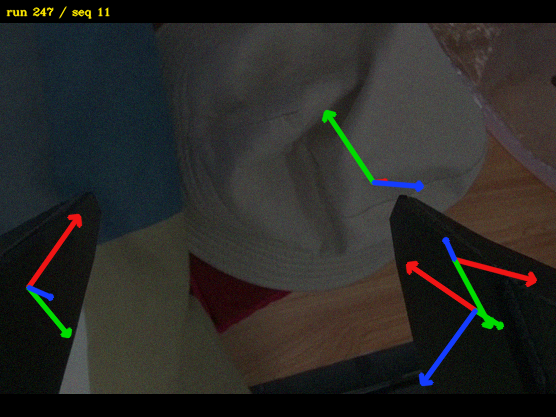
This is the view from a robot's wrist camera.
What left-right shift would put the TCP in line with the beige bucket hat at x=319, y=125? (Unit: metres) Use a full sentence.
The side-to-side move that centers the gripper on the beige bucket hat at x=319, y=125 is 0.045 metres right.
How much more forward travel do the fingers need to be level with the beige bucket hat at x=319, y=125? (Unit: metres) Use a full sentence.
To be level with the beige bucket hat at x=319, y=125, the gripper must still advance 0.143 metres.
